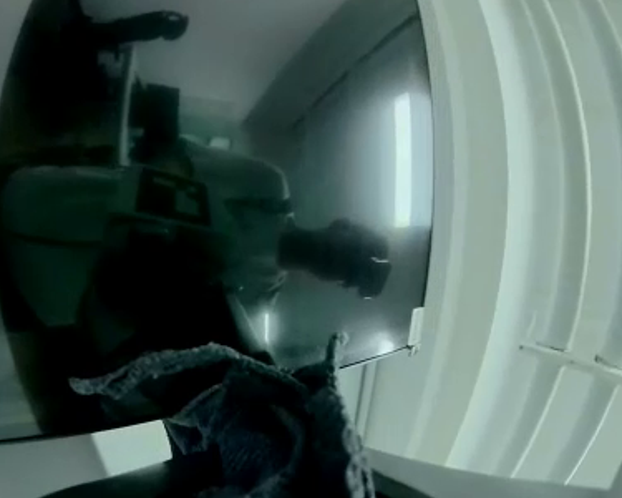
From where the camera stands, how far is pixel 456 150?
662 millimetres

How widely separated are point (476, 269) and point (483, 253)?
0.06 meters

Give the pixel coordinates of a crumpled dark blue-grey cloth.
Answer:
(257,450)

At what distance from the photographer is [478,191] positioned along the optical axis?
773mm

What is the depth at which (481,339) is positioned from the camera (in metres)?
0.72

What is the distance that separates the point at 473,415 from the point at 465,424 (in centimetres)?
6.9

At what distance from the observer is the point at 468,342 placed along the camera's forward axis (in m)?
0.75

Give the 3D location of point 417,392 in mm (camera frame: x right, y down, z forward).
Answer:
(344, 423, 669)

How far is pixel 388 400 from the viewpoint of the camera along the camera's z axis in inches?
29.00

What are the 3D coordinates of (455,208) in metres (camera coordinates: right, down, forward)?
(0.387, -0.122, 0.661)

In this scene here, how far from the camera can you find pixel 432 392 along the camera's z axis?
679 mm

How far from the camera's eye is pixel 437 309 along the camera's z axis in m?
0.67

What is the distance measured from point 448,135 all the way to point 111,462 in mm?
1156

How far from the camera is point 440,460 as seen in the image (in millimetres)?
721
